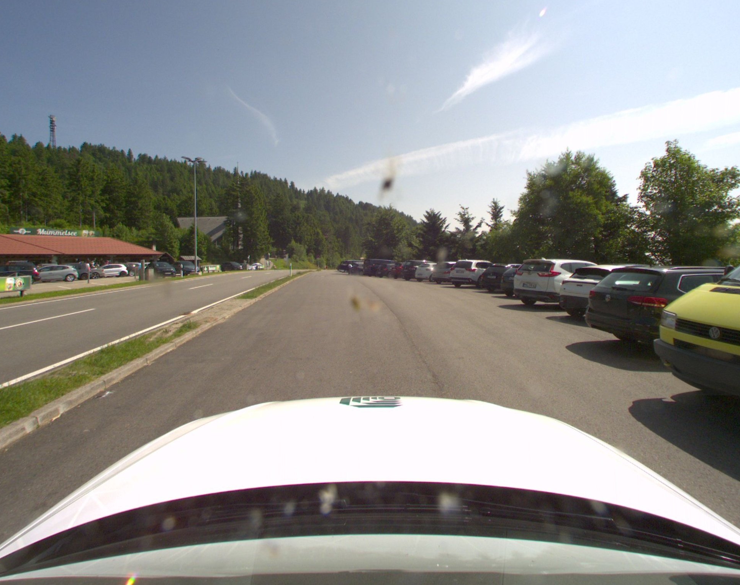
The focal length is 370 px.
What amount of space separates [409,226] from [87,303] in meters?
41.0

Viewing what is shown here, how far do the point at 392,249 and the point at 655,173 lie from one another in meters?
31.5

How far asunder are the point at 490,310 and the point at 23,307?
15.7 meters

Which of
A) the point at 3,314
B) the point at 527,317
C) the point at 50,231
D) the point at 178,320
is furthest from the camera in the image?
the point at 50,231

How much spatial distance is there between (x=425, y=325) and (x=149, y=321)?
671 cm

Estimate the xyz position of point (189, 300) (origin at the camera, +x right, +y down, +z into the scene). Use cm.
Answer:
(-673, 27, 1388)

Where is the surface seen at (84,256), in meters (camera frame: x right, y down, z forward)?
(-44.28, -5.60, 56.80)

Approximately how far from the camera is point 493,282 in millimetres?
18866

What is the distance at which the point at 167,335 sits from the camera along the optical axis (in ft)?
23.4

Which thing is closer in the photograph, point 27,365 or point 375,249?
point 27,365

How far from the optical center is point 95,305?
12.8 metres

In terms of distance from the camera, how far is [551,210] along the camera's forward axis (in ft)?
75.4

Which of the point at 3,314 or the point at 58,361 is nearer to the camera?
the point at 58,361

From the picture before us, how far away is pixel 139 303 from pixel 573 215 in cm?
2253

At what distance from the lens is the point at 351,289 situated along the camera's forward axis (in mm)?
18900

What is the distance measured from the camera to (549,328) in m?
8.25

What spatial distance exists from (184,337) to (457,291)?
45.3 feet

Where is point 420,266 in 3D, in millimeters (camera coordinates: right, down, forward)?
(3927, -2105, 28984)

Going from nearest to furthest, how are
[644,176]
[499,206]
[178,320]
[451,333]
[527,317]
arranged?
[451,333] → [178,320] → [527,317] → [644,176] → [499,206]

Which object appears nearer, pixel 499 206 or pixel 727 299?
pixel 727 299

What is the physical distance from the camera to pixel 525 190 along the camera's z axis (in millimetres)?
27778

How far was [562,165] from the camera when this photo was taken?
2320 centimetres

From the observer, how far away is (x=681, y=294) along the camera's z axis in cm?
425
